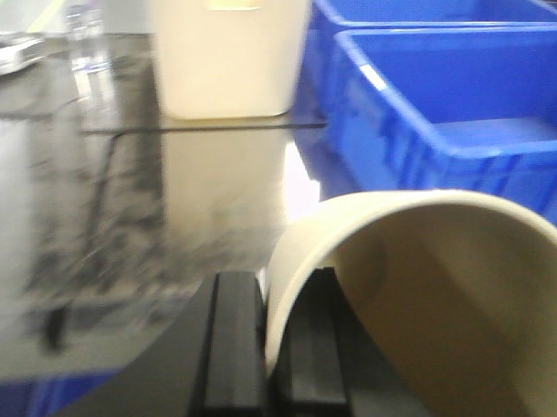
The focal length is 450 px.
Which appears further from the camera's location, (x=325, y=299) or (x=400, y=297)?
(x=400, y=297)

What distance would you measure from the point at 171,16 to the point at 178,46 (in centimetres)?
4.3

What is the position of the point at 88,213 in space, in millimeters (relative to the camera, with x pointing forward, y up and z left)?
(554, -5, 234)

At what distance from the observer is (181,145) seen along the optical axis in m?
0.677

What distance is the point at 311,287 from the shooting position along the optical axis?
10.8 centimetres

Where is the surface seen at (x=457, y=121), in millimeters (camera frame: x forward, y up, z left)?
(744, 143, -295)

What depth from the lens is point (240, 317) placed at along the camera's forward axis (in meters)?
0.095

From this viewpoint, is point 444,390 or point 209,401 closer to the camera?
point 209,401

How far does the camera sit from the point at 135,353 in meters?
0.435

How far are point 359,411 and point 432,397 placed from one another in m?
0.087

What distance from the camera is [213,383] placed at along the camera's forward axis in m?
0.078

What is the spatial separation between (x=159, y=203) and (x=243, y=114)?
23.5cm

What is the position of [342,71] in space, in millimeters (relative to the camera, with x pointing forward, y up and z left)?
(602, 185, -87)

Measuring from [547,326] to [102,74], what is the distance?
2.908 feet

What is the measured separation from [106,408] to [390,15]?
103.1 centimetres

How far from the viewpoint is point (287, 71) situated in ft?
2.280

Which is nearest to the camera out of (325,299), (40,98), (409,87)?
(325,299)

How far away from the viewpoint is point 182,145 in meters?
0.677

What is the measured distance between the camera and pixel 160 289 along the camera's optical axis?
465mm

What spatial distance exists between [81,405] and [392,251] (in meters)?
0.132

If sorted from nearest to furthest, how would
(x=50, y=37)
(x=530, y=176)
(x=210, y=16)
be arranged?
(x=530, y=176), (x=210, y=16), (x=50, y=37)

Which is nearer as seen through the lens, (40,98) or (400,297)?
(400,297)

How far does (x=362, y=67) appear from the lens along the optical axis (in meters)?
0.533
